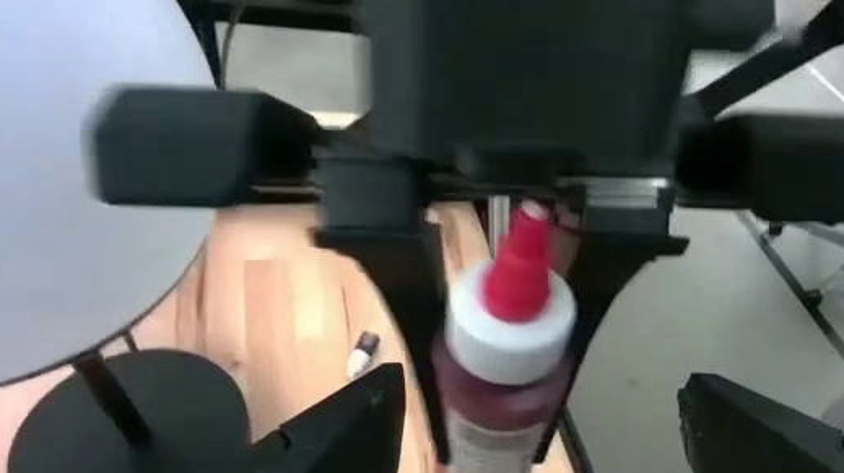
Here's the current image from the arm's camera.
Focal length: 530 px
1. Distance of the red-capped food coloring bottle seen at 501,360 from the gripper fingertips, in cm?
~1.2 centimeters.
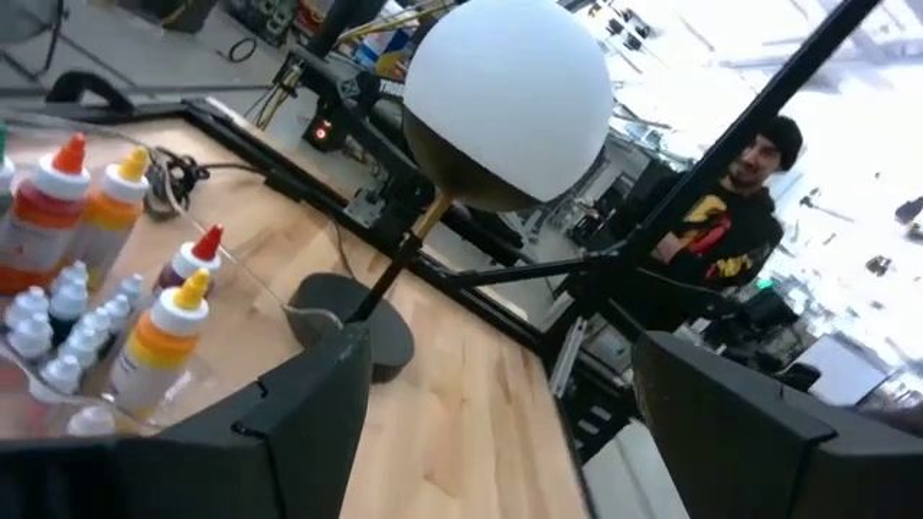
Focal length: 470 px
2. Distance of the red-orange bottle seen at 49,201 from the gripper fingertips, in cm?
~34.9 centimeters.
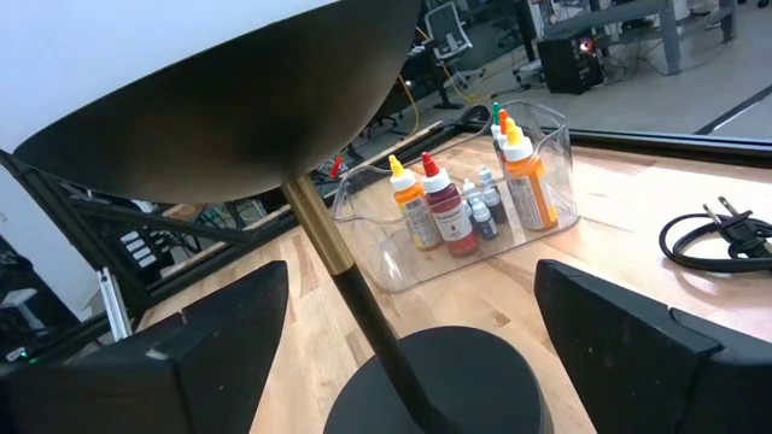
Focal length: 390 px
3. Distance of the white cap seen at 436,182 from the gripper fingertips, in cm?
~30.4 centimeters.
